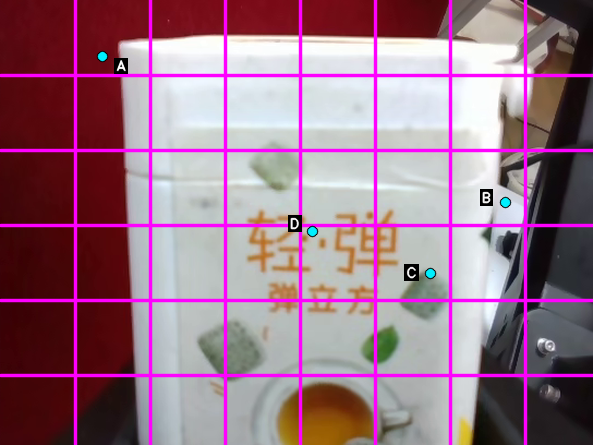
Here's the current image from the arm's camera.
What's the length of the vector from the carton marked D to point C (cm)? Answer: It's about 1.4cm.
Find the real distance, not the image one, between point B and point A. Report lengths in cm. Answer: Roughly 48.7cm in a straight line.
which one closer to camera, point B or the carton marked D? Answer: The carton marked D, it seems.
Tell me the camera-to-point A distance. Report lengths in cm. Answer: About 39.8cm.
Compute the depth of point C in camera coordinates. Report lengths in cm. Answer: I'd say 7.5cm.
